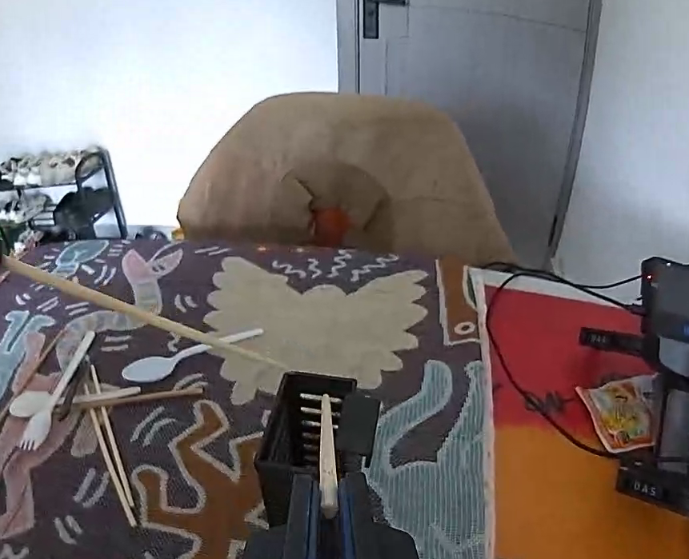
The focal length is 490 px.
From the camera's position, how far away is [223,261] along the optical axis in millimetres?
646

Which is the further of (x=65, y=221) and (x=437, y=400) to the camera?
(x=65, y=221)

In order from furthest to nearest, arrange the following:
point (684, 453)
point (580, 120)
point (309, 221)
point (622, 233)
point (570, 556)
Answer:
point (580, 120)
point (622, 233)
point (309, 221)
point (684, 453)
point (570, 556)

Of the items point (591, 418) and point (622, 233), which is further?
point (622, 233)

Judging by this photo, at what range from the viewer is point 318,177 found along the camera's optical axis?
80.3 centimetres

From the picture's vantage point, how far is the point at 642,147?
43.42 inches

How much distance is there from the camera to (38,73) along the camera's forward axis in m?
1.760

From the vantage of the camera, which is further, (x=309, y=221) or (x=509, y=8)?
(x=509, y=8)

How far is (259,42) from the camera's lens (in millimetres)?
1638

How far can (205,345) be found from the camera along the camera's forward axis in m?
0.491

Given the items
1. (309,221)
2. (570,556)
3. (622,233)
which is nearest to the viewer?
(570,556)

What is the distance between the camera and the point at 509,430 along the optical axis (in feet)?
1.369

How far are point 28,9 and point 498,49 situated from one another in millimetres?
1897

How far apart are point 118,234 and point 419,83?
145.9 cm

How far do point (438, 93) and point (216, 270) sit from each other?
1310 mm

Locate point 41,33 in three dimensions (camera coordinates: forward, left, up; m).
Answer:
(1.650, 1.263, 1.133)

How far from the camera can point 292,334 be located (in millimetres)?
519

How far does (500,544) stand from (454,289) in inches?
12.74

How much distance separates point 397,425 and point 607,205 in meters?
1.255

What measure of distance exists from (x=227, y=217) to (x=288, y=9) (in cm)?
112.5

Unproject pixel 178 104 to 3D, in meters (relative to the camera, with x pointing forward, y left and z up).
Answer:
(1.810, 0.642, 0.720)

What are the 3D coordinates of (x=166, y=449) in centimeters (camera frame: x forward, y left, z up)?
(39.3, 15.6, -14.5)

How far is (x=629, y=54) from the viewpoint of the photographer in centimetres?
115.2
